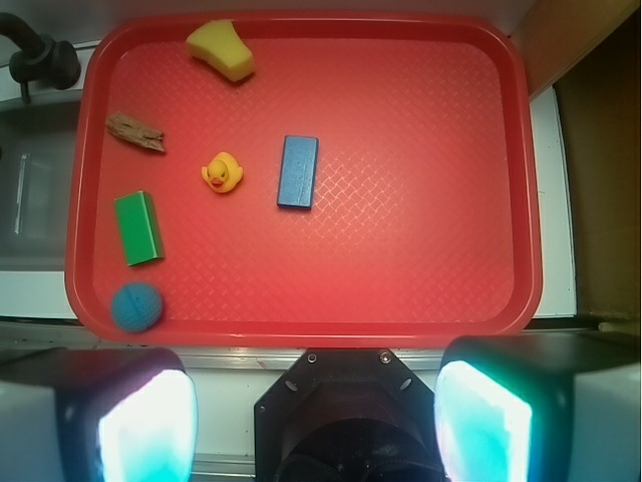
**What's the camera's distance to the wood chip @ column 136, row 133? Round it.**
30 cm, roughly.

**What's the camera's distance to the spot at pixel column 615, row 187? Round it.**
25 cm, roughly.

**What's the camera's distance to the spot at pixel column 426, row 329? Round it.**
28 cm, roughly.

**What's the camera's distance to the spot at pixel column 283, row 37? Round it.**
32 cm, roughly.

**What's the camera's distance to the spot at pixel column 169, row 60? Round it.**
32 cm, roughly.

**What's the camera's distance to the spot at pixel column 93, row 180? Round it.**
30 cm, roughly.

